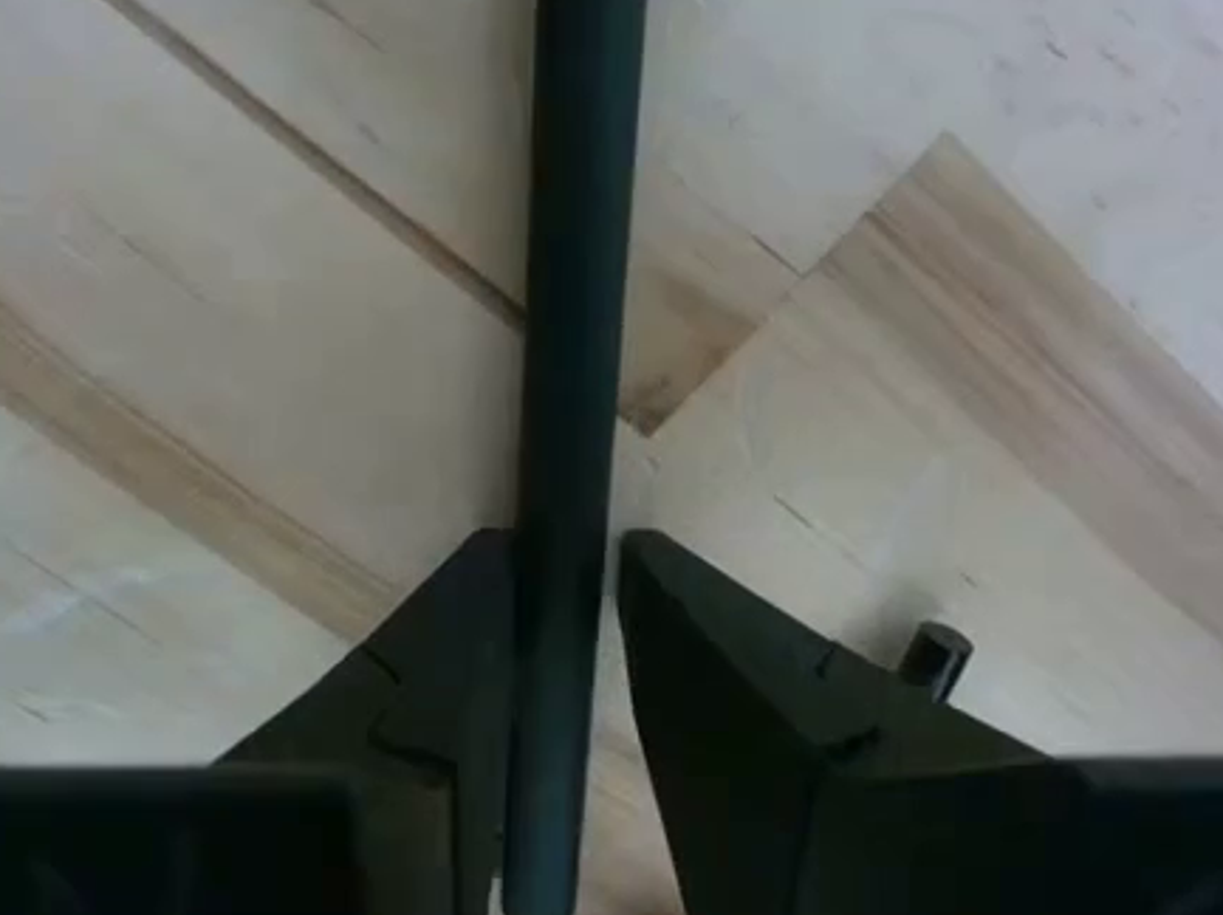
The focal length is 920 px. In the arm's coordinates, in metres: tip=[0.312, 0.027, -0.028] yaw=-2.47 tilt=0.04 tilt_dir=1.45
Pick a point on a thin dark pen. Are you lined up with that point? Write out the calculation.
Thin dark pen: pixel (583, 286)
Where the gripper would land: (588, 578)
Gap right in the picture: about -0.002 m
Gap up in the picture: about 0.040 m
Picture right, in the arm's axes = (cos(yaw), sin(yaw)) = (cos(-2.47), sin(-2.47)) = (-0.783, -0.622)
Picture up, in the arm's axes = (-sin(yaw), cos(yaw)) = (0.622, -0.783)
Move = gap right * picture right + gap up * picture up = -0.002 * (-0.783, -0.622) + 0.040 * (0.622, -0.783) = (0.026, -0.030) m
New position = tip + move = (0.312, 0.027) + (0.026, -0.030) = (0.338, -0.003) m
Length of the move = sqrt(0.026^2 + (-0.030)^2) = 0.040 m
Lined up (within 0.02 m)? 0.040 >= 0.02, so no
